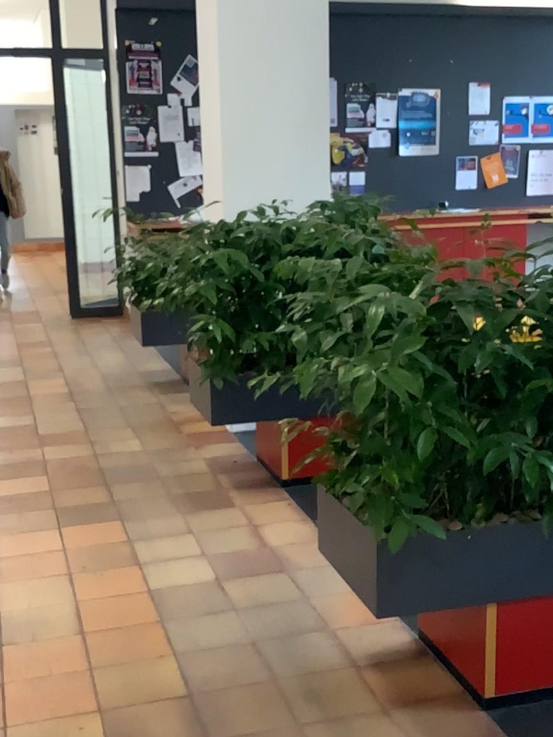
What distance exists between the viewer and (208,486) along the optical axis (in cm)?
464

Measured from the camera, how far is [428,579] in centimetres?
268

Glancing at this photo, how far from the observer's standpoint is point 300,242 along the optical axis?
123 inches

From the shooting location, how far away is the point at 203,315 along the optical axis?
463 centimetres

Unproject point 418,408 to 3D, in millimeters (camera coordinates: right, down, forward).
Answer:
(350, 99, 2560)

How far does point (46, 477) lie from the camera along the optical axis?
15.7 feet

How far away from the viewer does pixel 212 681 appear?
2.99 metres

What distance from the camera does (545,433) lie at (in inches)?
111

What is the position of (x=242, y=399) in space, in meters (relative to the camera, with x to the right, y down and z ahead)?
(-0.15, 0.14, 4.75)

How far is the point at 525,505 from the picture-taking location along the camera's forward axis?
9.19 feet

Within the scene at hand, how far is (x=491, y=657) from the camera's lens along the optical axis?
2868mm

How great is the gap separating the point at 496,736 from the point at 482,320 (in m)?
1.08

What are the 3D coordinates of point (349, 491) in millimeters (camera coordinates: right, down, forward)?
(190, 318, 2686)
